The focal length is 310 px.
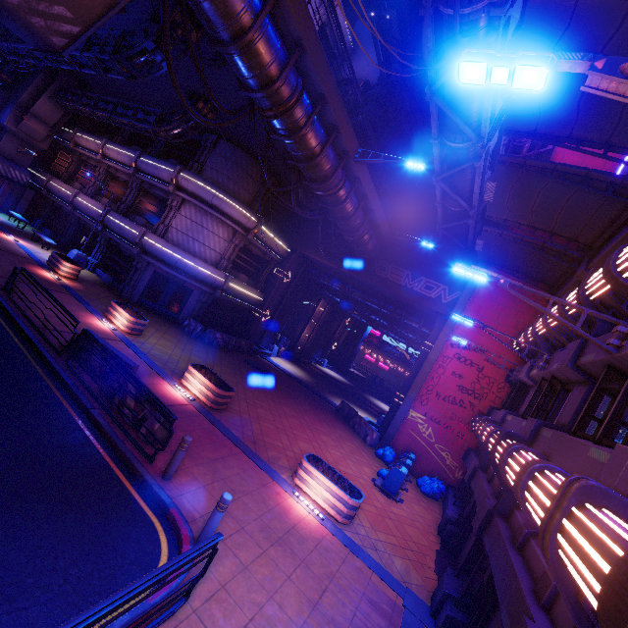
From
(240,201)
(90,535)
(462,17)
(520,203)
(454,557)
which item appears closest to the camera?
(90,535)

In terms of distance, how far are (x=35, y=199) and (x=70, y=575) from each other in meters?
36.8

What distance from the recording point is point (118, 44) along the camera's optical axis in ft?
43.8

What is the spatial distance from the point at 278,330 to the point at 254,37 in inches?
930

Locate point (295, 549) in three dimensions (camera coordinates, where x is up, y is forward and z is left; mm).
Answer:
(-5557, 7395, 427)

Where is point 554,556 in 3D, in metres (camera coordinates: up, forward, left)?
(-2.51, 3.24, -2.49)

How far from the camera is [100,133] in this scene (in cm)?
2777

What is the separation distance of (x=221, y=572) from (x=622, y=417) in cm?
803

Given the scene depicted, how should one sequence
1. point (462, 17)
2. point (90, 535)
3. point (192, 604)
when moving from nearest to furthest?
point (192, 604), point (90, 535), point (462, 17)

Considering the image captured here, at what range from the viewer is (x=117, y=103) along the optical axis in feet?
67.2

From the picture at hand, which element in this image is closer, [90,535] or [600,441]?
[600,441]

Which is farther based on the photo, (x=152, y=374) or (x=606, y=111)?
(x=152, y=374)

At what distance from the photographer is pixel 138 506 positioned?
6.50 m

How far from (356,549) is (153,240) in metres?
19.4

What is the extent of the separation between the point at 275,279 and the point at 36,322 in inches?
664

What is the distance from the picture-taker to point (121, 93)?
2362 cm

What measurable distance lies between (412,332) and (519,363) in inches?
366

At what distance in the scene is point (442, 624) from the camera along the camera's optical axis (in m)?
7.02

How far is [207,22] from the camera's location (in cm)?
841

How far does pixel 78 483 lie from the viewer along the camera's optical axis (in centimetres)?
628

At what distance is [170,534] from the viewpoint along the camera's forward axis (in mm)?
6281

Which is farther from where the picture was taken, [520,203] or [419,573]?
[520,203]

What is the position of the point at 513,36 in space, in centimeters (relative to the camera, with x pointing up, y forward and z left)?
(965, 1093, -695)
